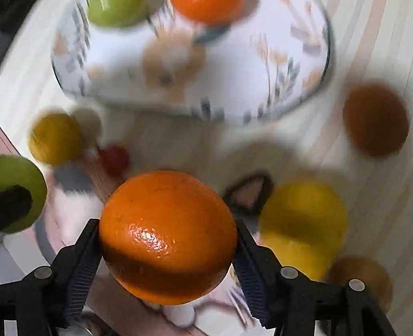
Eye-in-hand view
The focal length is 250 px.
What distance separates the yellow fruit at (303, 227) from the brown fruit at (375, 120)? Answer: 86 millimeters
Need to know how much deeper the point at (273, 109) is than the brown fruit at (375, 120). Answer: 34 millimeters
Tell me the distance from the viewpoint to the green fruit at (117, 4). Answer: 176 millimeters
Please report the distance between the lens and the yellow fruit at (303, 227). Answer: 136 millimeters
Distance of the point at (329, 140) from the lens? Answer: 185 millimeters
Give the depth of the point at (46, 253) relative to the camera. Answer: 248 millimeters
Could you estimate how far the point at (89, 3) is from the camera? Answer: 181 millimeters
